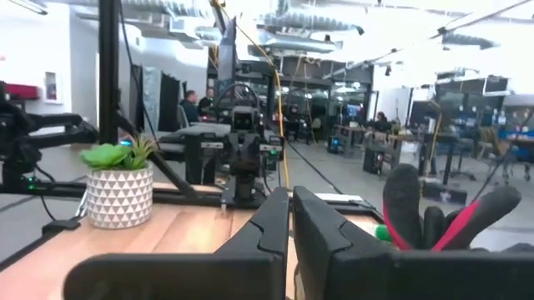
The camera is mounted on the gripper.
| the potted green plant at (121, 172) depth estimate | 54.4 centimetres |
